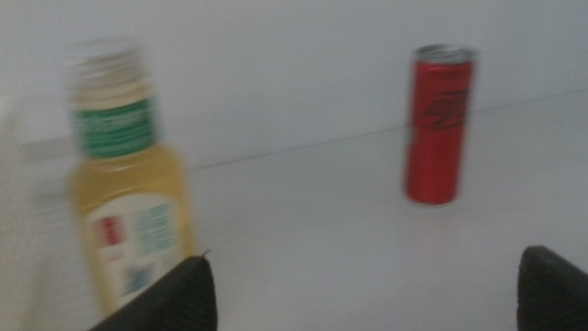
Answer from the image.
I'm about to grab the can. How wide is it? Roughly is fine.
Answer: about 2 inches
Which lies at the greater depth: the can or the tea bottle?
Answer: the can
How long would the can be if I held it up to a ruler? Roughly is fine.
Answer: about 6 inches
